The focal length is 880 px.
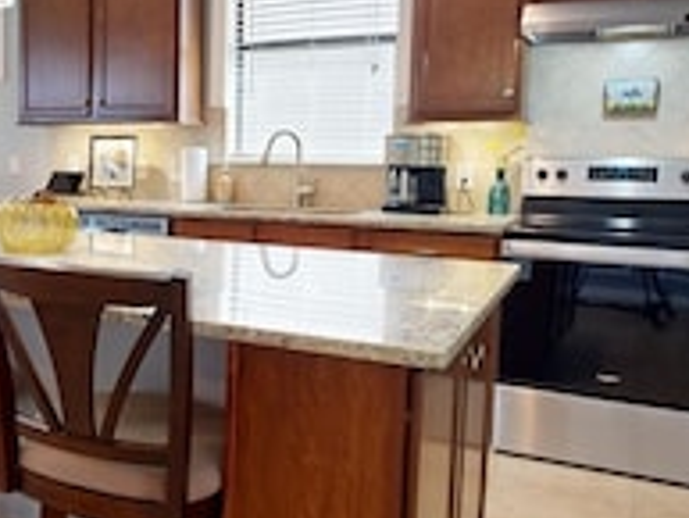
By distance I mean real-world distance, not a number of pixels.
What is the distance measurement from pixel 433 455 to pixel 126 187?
11.1 feet

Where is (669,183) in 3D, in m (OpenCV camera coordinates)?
(1.12, -0.30, 3.80)

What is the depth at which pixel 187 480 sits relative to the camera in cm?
162

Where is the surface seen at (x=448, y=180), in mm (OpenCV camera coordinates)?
(402, -370, 4332)

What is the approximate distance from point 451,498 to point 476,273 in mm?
632

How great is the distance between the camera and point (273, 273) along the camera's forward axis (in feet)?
7.35

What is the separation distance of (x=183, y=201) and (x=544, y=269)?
1.82 m

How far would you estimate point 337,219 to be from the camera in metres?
3.89

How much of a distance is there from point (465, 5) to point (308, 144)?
1.01 meters

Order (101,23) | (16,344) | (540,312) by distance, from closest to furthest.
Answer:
1. (16,344)
2. (540,312)
3. (101,23)

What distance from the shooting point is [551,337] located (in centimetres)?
372

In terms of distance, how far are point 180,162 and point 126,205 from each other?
0.50 metres

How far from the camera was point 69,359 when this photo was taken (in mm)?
1530

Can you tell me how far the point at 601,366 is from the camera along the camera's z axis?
370 cm

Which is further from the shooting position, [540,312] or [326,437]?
[540,312]

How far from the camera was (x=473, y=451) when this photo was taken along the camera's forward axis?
2.34m

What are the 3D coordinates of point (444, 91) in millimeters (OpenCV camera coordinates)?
(368, -736, 4078)

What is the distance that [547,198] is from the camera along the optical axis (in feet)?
12.8

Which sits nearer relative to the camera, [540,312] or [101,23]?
[540,312]

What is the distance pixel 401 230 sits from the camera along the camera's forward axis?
3.83 metres

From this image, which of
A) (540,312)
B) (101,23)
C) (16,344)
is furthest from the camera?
(101,23)

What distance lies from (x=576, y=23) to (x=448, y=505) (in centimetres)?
235

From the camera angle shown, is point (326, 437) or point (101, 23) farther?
point (101, 23)
